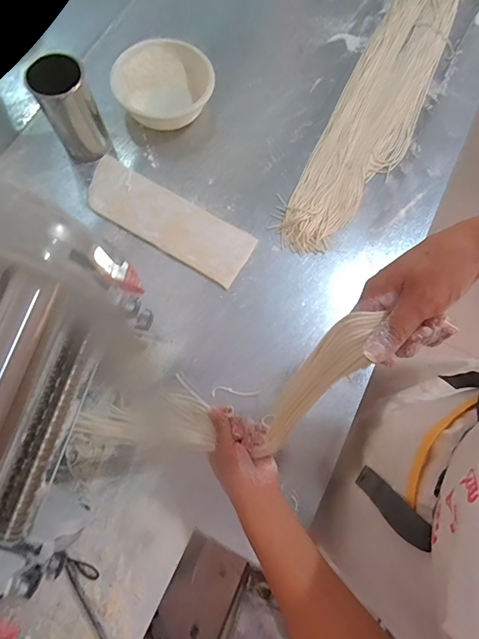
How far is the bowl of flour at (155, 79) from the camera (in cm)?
77.1
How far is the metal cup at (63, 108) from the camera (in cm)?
68.6
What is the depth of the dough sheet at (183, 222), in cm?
71.1
